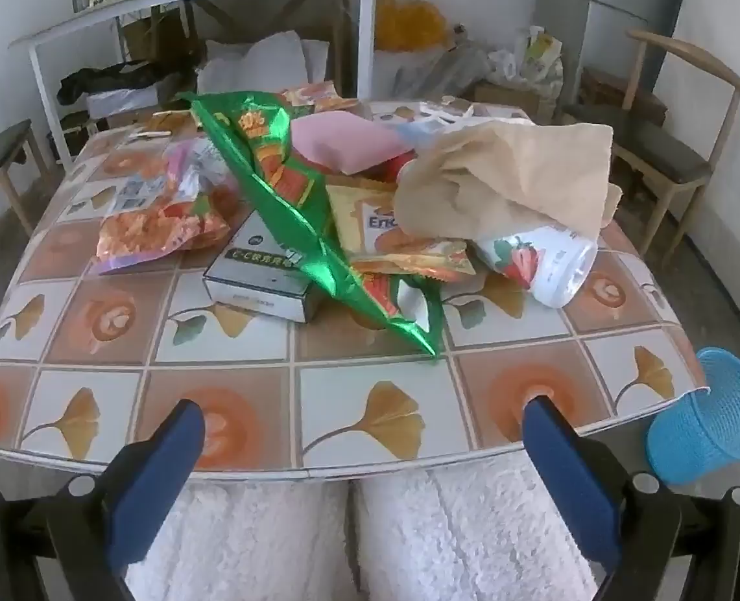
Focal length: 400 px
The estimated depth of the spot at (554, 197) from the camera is 24.5 cm.
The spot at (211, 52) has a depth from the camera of 128.4 cm.
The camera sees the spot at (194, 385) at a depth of 22.8 cm.
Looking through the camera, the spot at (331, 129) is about 35.5 cm away.
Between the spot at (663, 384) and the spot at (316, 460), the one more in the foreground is the spot at (316, 460).
